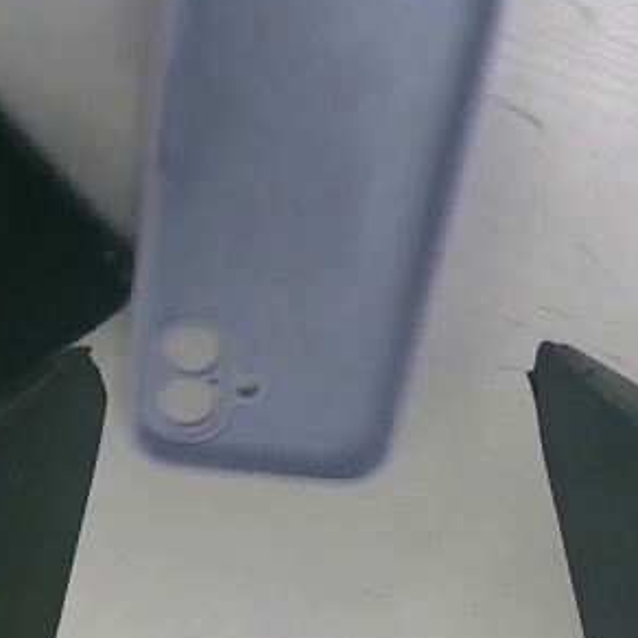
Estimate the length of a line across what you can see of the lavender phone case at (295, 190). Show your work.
Actual size ~ 7.4 cm
Edges: (152, 170), (448, 213)
Size in pixels = sqrt((448 - 152)**2 + (213 - 170)**2) = 299 px
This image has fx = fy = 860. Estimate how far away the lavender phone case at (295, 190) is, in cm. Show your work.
Distance from the camera = focal length * actual size / size in pixels = 860 * 7.4 / 299 = 21.3 cm
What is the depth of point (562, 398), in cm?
13.3
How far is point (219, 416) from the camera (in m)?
0.239
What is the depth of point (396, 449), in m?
0.251
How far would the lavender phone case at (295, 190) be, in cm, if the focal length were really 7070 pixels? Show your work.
Distance from the camera = focal length * actual size / size in pixels = 7070 * 7.4 / 299 = 175.0 cm
